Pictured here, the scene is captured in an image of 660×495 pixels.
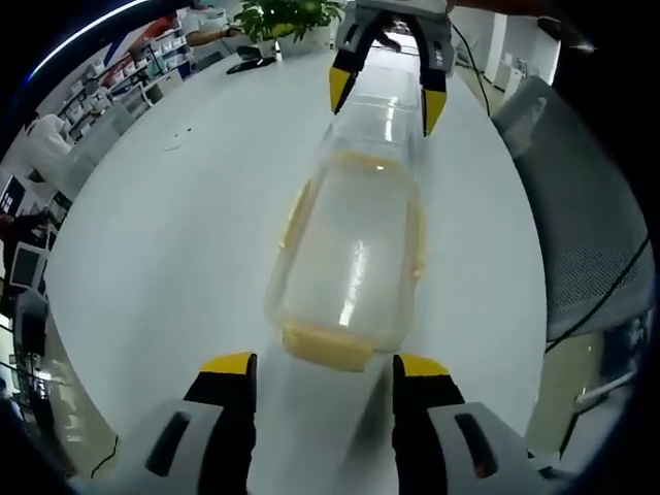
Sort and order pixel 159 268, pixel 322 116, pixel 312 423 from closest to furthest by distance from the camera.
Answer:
pixel 312 423 → pixel 159 268 → pixel 322 116

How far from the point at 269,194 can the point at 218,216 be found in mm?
60

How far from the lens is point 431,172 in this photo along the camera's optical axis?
213mm

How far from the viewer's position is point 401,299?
0.158 metres

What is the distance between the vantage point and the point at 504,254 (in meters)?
0.165

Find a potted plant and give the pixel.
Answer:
[277,15]

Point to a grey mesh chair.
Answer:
(583, 206)

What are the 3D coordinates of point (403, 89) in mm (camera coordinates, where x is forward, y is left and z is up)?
(322, -155, 332)

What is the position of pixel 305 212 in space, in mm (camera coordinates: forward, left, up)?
(197, 19, 39)

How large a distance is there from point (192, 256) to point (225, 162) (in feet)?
0.445

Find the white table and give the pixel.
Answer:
[187, 228]

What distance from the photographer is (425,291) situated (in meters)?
0.159

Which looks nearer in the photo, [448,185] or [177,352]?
[177,352]

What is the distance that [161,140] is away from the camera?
0.325 metres

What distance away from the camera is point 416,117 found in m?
0.267

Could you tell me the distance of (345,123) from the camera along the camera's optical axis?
261mm

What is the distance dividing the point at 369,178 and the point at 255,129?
0.197 m

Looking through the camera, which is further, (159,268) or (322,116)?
(322,116)

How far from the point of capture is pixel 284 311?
0.527 ft

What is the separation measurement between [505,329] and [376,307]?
0.414 ft
